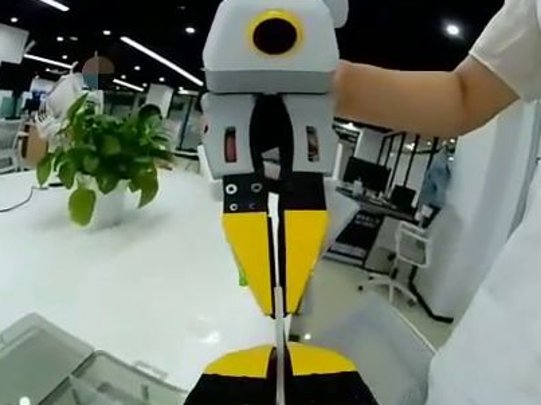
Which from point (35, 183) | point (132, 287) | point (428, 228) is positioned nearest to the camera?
point (132, 287)

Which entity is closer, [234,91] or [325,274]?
[234,91]

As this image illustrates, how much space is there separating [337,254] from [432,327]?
1.397 m

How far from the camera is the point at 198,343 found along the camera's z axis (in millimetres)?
347

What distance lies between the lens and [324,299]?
2133 mm

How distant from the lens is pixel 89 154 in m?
0.545

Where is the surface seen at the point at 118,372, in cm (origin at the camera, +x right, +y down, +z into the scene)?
(-15.5, 16.7, 21.7)

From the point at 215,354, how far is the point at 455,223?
244.1 centimetres

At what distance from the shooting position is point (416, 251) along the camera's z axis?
2.244 m

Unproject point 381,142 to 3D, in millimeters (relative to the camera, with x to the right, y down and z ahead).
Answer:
(1995, -1100, 4759)

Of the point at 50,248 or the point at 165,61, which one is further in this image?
the point at 165,61

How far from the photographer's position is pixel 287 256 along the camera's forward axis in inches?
4.78

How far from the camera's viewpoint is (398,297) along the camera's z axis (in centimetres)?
243.9

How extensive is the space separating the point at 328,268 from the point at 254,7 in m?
2.862

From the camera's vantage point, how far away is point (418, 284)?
242.3cm

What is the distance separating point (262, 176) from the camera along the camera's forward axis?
0.140 m

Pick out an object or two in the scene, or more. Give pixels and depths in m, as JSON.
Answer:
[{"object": "smooth white table", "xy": [149, 263], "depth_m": 0.532}]

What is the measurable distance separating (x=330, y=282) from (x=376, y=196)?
1429mm
